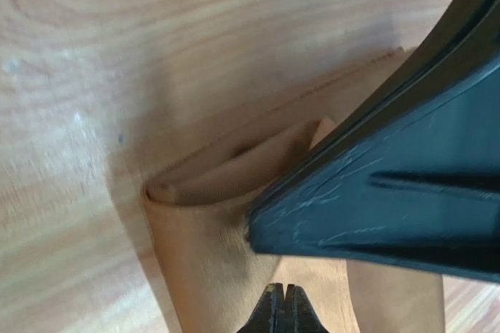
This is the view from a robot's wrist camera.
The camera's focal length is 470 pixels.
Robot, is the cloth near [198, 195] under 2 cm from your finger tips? no
